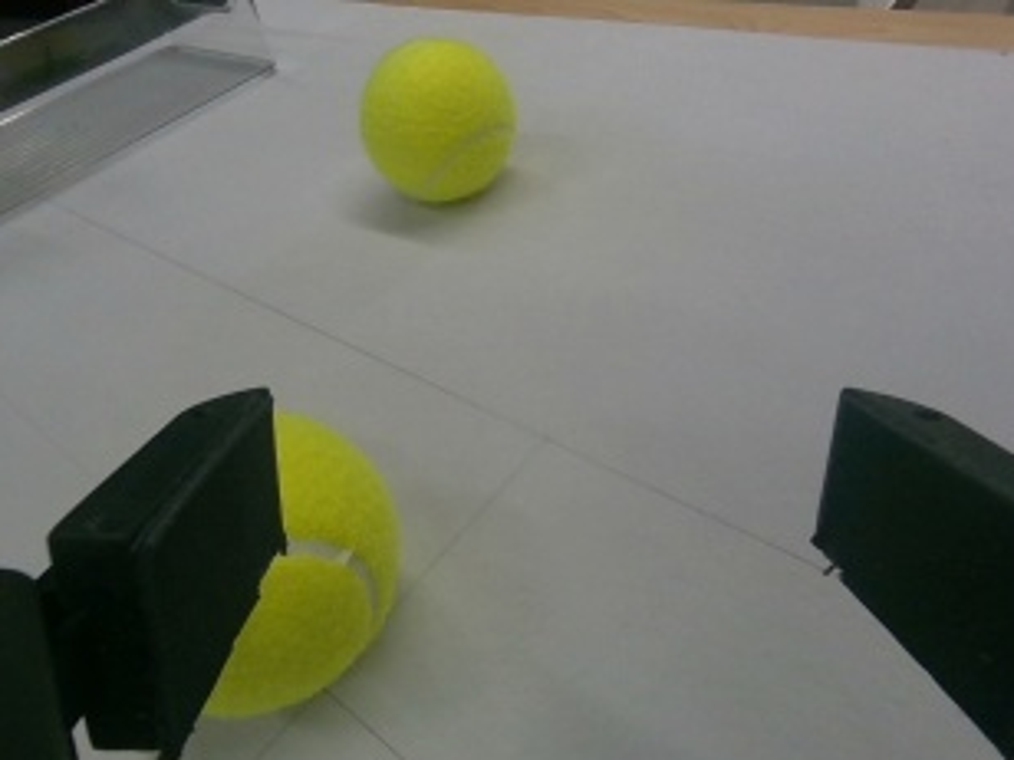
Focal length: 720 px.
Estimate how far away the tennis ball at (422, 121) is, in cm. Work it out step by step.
True size ≈ 6.2 cm
Opposite edges: (360, 121), (511, 121)
Size in the image = 511 - 360 = 151 px
Depth = focal length × true size / size in the image = 720 × 6.2 / 151 = 29.6 cm
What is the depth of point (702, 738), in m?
0.150
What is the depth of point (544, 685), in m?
0.164
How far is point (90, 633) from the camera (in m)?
0.065
